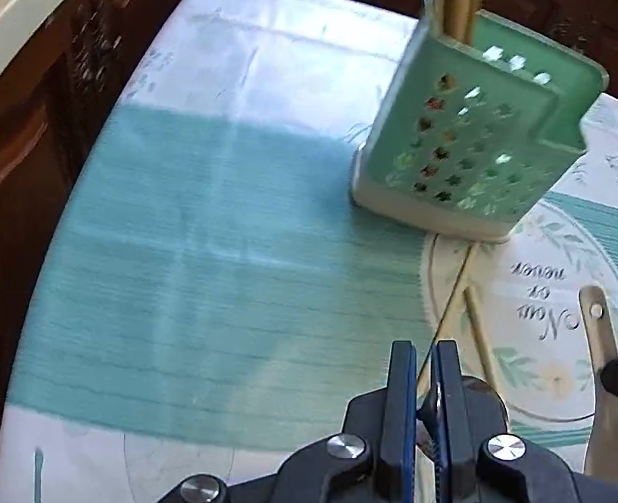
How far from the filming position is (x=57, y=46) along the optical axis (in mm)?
356

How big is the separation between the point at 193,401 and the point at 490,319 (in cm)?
20.6

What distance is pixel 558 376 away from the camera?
11.50 inches

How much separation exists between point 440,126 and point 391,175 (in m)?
0.057

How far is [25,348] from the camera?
0.236 m

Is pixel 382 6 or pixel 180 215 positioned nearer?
pixel 180 215

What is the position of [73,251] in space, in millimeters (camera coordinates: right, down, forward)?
(-153, 1, 274)

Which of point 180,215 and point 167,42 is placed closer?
point 180,215

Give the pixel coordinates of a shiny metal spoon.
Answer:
(427, 416)

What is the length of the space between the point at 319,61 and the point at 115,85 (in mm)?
263

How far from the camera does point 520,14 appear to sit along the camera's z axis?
74.3 centimetres

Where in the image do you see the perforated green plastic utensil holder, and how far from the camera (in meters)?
(477,133), 0.261 meters

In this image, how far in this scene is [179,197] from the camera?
31.2cm

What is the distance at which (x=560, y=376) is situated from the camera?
293mm

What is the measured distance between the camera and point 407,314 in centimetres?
29.9

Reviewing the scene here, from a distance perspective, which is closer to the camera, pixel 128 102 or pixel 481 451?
pixel 481 451

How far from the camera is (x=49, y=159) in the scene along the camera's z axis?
0.414 meters

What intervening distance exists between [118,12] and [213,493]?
1.872 feet

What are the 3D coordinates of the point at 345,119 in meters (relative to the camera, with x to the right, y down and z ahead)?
(0.029, -0.112, 0.386)
